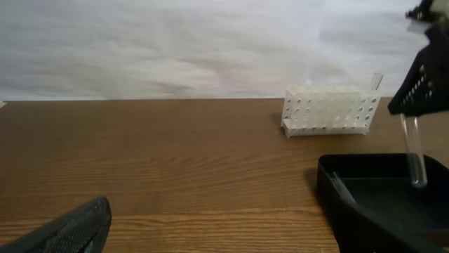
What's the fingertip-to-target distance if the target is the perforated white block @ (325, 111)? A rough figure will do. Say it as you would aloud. sixteen inches
